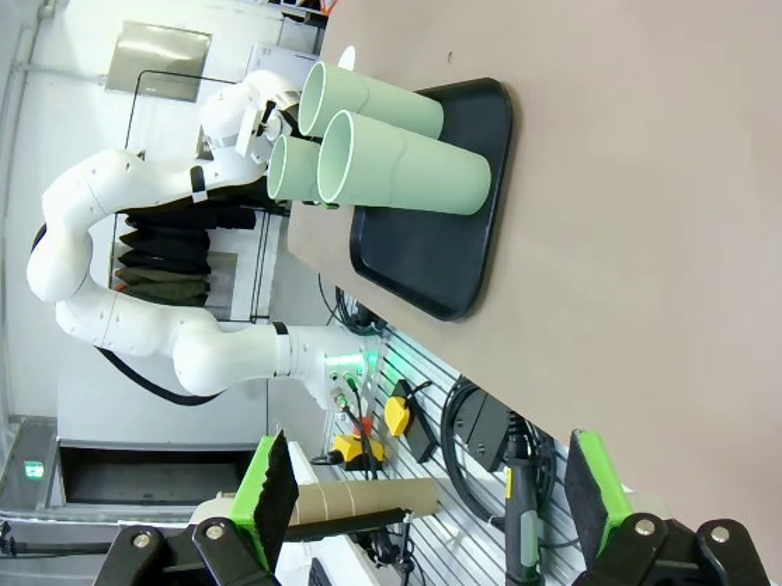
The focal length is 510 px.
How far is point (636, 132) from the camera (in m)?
0.354
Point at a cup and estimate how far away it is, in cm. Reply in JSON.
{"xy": [375, 162], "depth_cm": 43.2}
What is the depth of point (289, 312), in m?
4.092
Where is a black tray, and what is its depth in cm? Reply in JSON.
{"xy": [424, 256], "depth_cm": 61.4}
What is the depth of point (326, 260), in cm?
90.2
